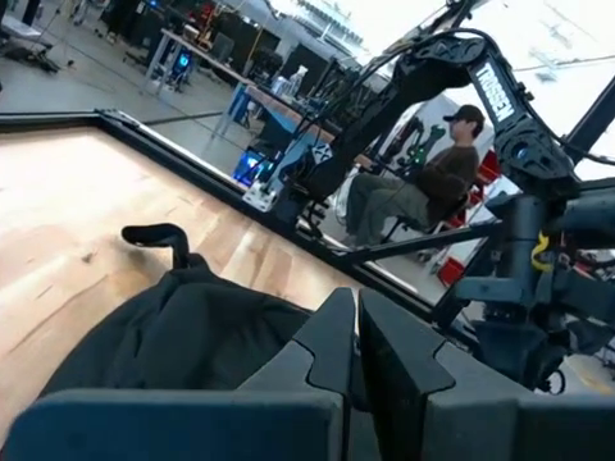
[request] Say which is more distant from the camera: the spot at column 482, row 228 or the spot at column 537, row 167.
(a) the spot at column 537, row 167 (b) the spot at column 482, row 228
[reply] b
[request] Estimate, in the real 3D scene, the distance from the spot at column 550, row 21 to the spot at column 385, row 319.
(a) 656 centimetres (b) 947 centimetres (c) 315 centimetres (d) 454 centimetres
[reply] d
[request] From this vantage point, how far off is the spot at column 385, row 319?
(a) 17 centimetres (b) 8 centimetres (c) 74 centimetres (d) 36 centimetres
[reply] b
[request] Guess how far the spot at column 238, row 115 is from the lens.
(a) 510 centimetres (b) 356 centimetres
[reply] b
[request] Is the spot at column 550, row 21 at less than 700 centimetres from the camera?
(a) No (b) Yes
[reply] b
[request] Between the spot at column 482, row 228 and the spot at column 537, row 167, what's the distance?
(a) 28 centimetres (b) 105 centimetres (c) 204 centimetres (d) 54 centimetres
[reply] a
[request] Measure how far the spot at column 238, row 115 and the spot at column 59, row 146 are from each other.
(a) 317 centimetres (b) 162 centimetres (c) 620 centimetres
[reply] a
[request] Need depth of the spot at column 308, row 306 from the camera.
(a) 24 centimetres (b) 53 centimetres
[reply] b
